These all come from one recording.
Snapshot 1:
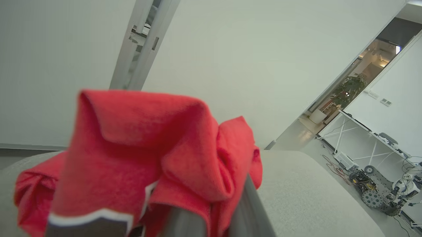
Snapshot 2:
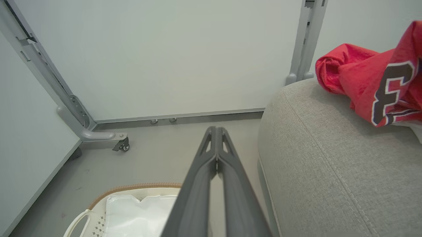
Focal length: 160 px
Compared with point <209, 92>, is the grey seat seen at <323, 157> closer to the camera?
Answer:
yes
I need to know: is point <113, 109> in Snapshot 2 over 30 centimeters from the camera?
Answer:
yes
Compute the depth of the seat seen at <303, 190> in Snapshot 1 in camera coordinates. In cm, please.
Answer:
It's 47.5 centimeters away.
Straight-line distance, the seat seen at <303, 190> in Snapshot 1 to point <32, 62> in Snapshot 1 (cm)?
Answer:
About 77.5 centimeters.
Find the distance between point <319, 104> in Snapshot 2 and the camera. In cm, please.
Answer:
Maybe 30.3 centimeters.
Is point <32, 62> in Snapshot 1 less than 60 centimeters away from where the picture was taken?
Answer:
yes
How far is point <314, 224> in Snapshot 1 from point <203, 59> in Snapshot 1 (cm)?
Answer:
It comes to 53.8 centimeters.
